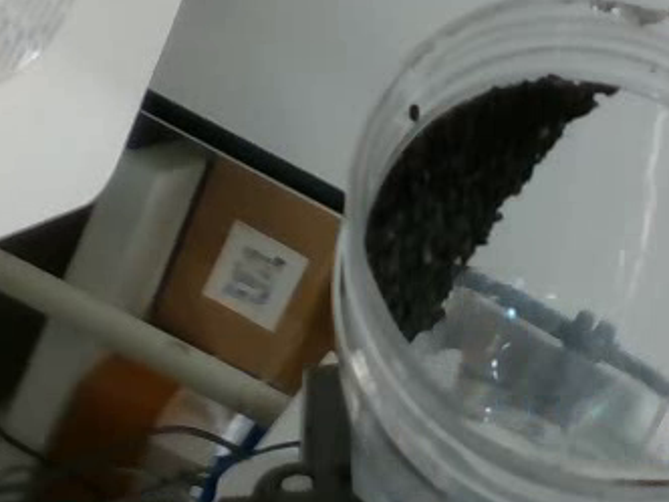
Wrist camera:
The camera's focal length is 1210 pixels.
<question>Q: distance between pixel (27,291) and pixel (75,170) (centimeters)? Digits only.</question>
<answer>47.9</answer>
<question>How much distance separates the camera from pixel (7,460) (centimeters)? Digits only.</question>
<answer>135.0</answer>
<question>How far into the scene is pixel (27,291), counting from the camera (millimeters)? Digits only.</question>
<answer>1243</answer>
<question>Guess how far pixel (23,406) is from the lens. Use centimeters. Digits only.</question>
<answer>134.0</answer>
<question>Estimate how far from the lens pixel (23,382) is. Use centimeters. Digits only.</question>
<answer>133.5</answer>
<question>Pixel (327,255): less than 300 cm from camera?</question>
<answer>Yep</answer>
